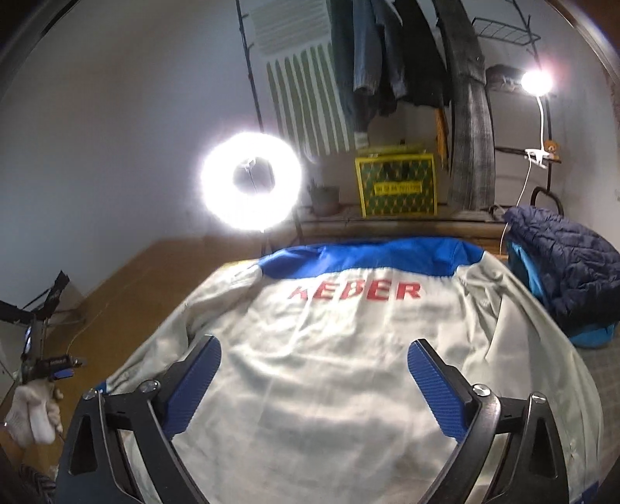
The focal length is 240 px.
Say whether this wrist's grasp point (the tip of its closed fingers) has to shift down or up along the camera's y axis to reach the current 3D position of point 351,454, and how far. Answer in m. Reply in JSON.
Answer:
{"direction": "down", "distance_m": 0.165}

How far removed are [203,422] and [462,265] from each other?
537 millimetres

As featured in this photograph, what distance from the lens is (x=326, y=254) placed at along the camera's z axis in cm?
58.7

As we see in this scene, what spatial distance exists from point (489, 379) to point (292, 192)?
71.2 centimetres

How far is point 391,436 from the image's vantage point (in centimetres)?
20.0

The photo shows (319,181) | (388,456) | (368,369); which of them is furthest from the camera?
(319,181)

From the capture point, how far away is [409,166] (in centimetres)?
83.6

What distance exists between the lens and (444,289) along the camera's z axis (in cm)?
39.2

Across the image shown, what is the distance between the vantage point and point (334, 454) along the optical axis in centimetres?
19.8

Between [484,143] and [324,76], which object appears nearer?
[484,143]

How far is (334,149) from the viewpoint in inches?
37.74

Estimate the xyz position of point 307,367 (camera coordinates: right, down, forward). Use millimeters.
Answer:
(-6, 146, 325)

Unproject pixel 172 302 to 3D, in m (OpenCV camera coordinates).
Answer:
(-0.798, 0.199, 1.179)

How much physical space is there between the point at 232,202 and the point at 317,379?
58.2 centimetres

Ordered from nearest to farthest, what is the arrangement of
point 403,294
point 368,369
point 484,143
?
point 368,369 → point 403,294 → point 484,143

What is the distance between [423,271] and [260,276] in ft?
1.185

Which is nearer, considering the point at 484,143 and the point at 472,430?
the point at 472,430

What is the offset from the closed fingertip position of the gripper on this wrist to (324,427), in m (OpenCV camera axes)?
(0.014, 0.150, 0.101)

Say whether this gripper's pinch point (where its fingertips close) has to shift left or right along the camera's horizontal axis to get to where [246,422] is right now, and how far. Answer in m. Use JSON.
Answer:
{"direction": "left", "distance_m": 0.088}

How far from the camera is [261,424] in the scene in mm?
252

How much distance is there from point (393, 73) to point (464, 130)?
0.310m

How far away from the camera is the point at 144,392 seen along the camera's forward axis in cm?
5.8

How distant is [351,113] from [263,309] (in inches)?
27.41

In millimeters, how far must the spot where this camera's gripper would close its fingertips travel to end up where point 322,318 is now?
286

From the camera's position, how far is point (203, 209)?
182.4cm

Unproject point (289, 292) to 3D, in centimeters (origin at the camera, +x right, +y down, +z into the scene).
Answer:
(-4.6, 5.3, 50.3)

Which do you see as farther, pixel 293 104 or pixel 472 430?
pixel 293 104
